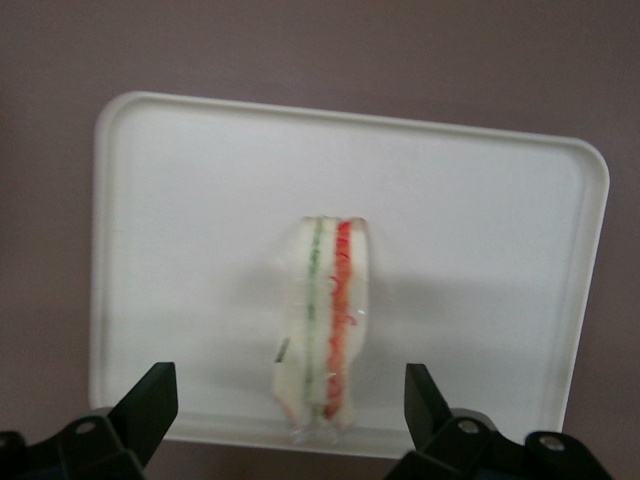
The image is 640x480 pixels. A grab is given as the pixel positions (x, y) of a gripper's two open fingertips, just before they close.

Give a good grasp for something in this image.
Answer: [[274, 312], [376, 327]]

